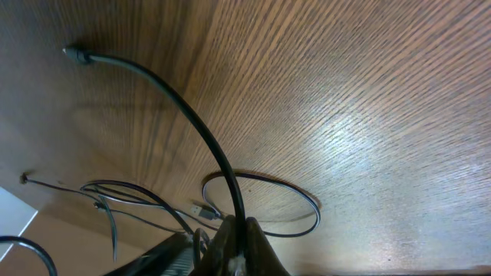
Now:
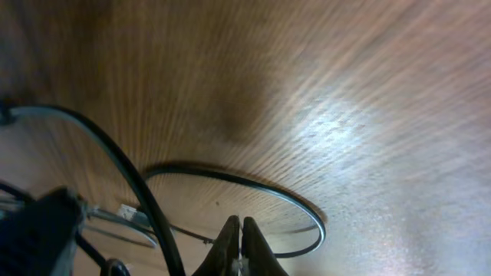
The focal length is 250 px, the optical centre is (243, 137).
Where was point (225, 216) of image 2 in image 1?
[252, 201]
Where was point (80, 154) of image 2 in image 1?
[163, 156]
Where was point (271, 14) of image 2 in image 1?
[291, 105]
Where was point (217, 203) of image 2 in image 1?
[249, 190]
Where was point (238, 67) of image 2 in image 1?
[275, 121]
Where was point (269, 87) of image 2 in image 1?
[289, 129]
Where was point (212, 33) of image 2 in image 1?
[266, 108]
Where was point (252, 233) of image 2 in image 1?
on the gripper
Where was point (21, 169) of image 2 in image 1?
[107, 164]
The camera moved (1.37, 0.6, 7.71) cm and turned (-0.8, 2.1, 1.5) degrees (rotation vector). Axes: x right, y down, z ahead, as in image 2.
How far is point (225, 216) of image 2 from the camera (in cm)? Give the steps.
In image 1: (252, 201)
Lens distortion: small
Corrected for the turn = (252, 201) rotated by (0.8, -2.1, -1.5) degrees = (244, 197)
Parallax in x = 244 - 225 = 19 px
Pixels from centre = 244 - 243 = 1 px
Depth = (focal length × move right - pixels from centre × move ahead) / parallax = (250 × 1.37 - 1 × 7.71) / 19 = (342.5 - 7.71) / 19 = 334.79 / 19 = 17.6 cm
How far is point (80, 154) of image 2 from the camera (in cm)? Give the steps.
In image 1: (163, 156)
Lens distortion: small
Corrected for the turn = (163, 156) rotated by (0.8, -2.1, -1.5) degrees = (153, 155)
Parallax in x = 153 - 80 = 73 px
Pixels from centre = 153 - 243 = -90 px
Depth = (focal length × move right - pixels from centre × move ahead) / parallax = (250 × 1.37 - (-90) × 7.71) / 73 = (342.5 - (-693.9)) / 73 = 1036.4 / 73 = 14.2 cm
